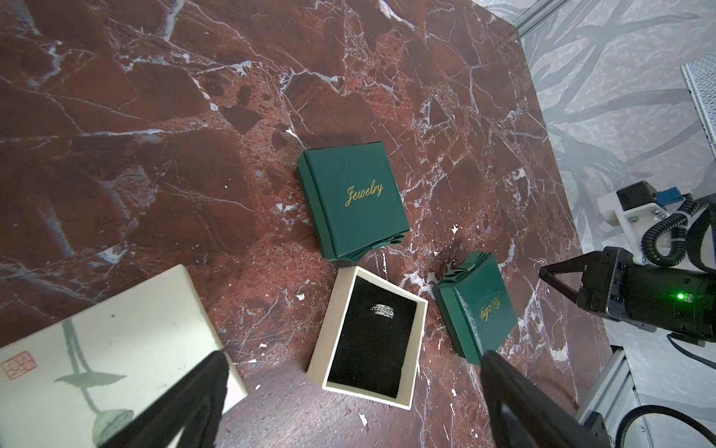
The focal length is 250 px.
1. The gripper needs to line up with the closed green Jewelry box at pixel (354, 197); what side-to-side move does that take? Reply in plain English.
Approximately 0.2 cm to the left.
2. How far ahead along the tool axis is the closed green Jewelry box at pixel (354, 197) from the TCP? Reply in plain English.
Something like 13.7 cm.
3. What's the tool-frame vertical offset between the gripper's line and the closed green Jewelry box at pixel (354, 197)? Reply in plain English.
The closed green Jewelry box at pixel (354, 197) is 0.9 cm up.
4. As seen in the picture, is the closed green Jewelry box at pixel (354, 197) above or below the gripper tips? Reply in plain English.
The closed green Jewelry box at pixel (354, 197) appears above the gripper tips in the picture.
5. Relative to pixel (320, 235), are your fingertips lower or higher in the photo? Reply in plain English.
The fingertips are lower in the photo.
